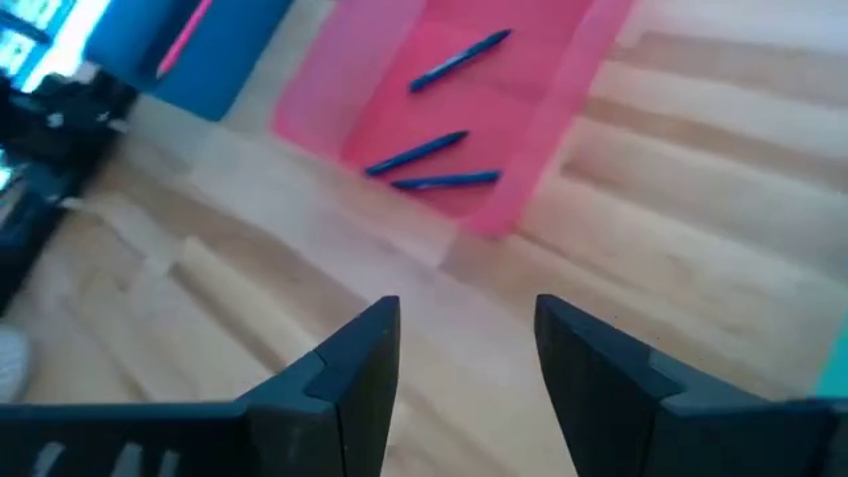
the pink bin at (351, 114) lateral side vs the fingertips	Left
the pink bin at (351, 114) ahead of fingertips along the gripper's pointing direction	28.0 cm
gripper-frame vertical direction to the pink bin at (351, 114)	Up
